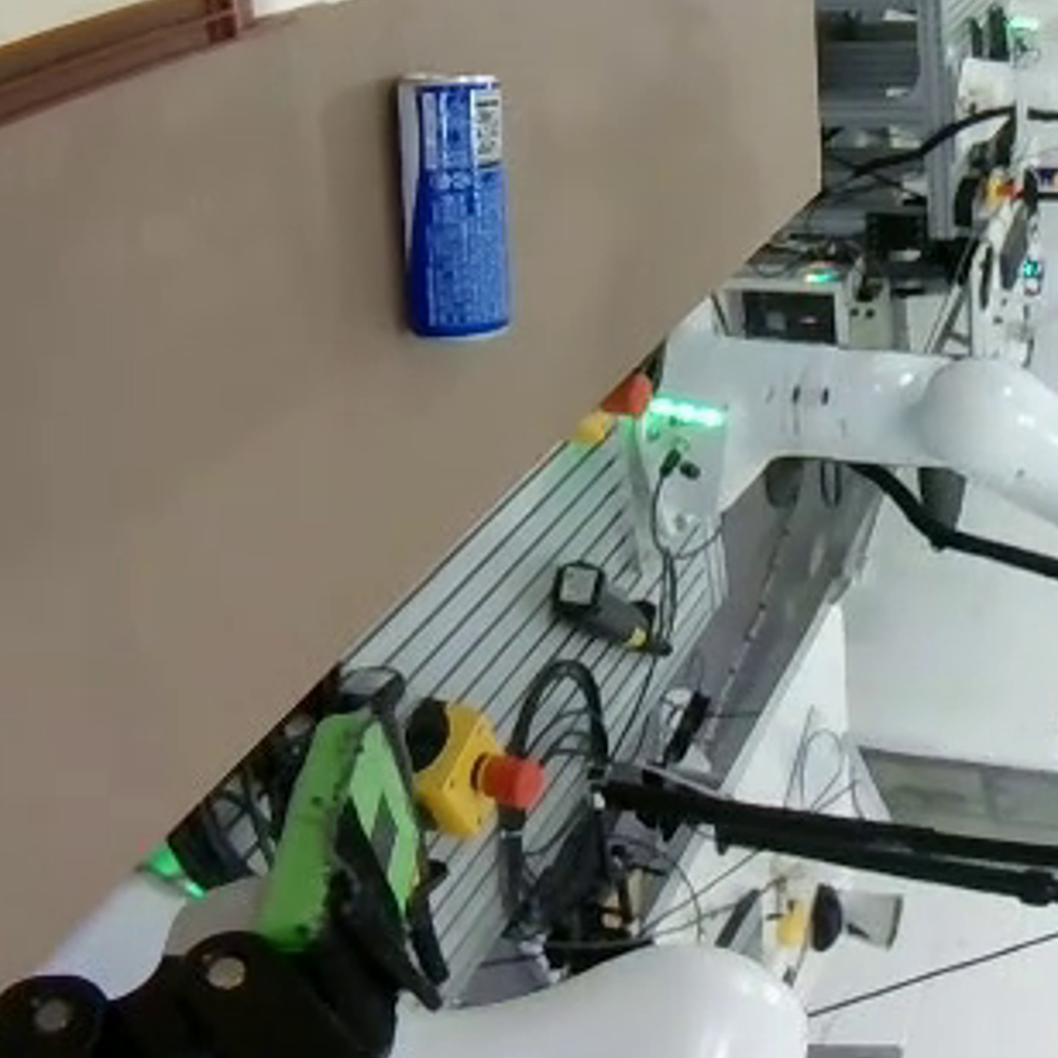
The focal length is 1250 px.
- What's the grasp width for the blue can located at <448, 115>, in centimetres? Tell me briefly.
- About 5.1 cm across.
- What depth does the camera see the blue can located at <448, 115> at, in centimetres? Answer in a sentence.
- The camera is 60.3 cm from the blue can located at <448, 115>.
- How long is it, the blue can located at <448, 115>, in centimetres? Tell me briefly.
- close to 13.4 cm
